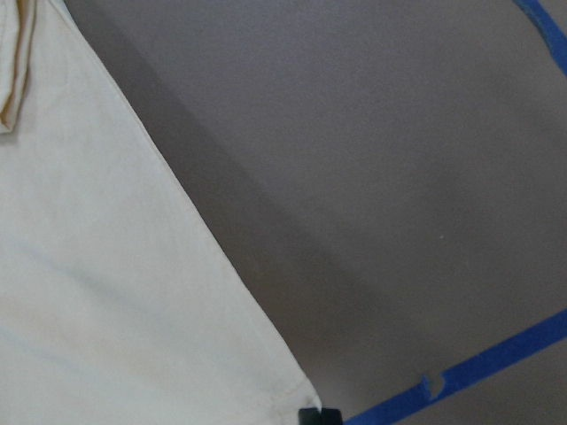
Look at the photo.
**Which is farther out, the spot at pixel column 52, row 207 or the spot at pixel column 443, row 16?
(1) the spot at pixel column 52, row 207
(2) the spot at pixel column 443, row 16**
1

